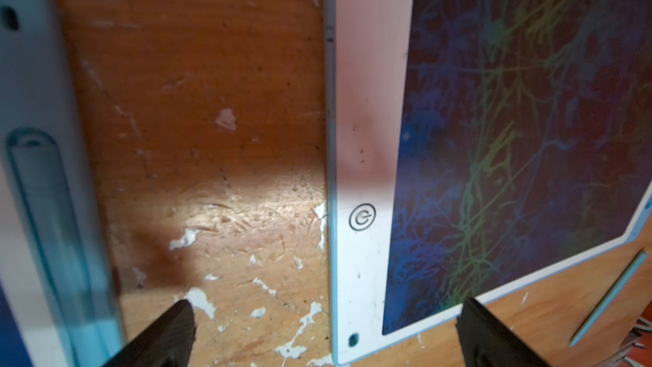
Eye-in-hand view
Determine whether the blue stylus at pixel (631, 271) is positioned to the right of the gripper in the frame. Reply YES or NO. YES
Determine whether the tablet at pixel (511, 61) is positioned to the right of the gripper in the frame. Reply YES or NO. YES
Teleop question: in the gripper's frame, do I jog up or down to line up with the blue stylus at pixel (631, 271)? Shift down.
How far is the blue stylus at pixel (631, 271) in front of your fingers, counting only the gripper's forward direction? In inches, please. 5.2 in ahead.
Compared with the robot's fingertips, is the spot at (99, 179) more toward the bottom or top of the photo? The spot at (99, 179) is closer to the top edge than the robot's fingertips.
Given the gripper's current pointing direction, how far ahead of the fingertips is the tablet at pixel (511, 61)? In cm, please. Roughly 5.8 cm.
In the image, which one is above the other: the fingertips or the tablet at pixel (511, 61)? In the image, the tablet at pixel (511, 61) is above the fingertips.
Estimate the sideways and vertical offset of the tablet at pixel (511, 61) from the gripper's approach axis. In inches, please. Go 3.2 in to the right and 2.9 in up.
